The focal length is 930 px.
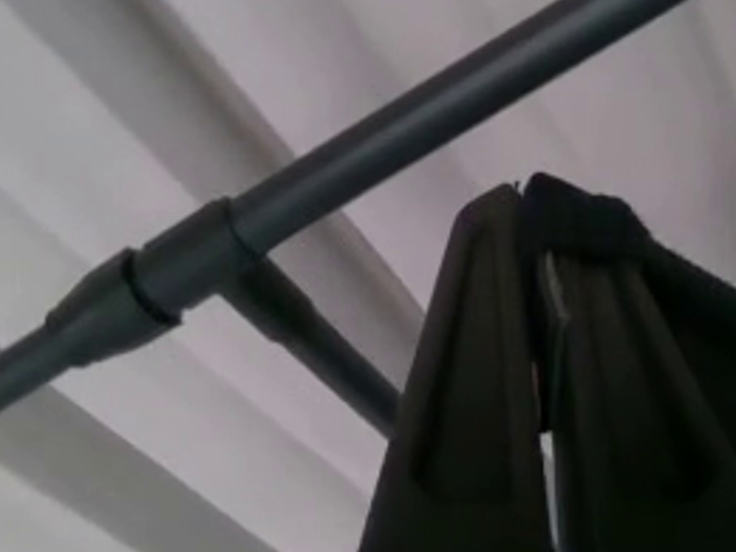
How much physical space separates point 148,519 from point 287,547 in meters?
0.17

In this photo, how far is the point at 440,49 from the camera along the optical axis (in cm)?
71.8

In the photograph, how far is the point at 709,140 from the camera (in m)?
0.82

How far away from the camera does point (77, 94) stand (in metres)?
0.69

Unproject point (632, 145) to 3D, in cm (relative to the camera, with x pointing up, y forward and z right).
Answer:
(11.7, 80.9, 24.2)

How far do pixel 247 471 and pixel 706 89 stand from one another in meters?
0.60

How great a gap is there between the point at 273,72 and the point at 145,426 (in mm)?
394

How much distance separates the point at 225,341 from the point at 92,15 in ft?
1.07

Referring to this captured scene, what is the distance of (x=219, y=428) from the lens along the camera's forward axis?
0.94 m

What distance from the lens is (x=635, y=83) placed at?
0.77m

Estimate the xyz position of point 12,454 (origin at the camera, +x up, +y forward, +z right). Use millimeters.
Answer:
(-172, 919, -339)

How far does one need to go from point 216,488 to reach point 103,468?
0.12 meters

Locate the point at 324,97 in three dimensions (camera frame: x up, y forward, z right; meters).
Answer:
(0.143, 0.737, -0.033)

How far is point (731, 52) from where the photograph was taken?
764 mm

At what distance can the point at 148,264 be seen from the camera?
0.33 m

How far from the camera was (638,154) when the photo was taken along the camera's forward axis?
81.5 cm

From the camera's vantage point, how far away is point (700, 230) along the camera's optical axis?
0.89 meters
